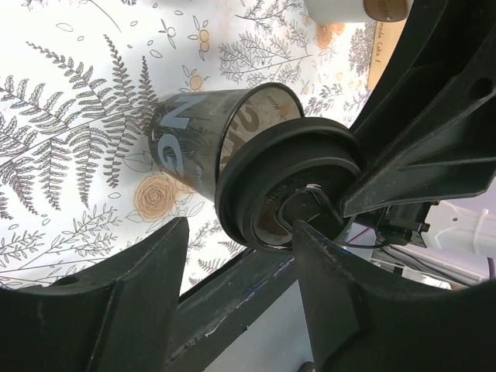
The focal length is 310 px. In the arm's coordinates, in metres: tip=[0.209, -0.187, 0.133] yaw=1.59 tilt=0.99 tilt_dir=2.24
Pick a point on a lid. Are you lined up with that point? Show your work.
Lid: pixel (290, 173)
Where the gripper would land if lowered vertically: (219, 217)
Error right in the image ≈ 0.016 m
Error up in the image ≈ 0.026 m
Image right, in the arm's axes = (cos(yaw), sin(yaw)) = (cos(1.59), sin(1.59)) = (-0.019, 1.000)
Image up, in the arm's axes = (-sin(yaw), cos(yaw)) = (-1.000, -0.019)
Move = error right × image right + error up × image up = 0.016 × (-0.019, 1.000) + 0.026 × (-1.000, -0.019) = (-0.026, 0.016) m
New position = tip + move = (0.209, -0.187) + (-0.026, 0.016) = (0.183, -0.171) m
Length of the move = √((-0.026)² + 0.016²) = 0.031 m
Lined up (within 0.02 m)? 0.031 ≥ 0.02, so no
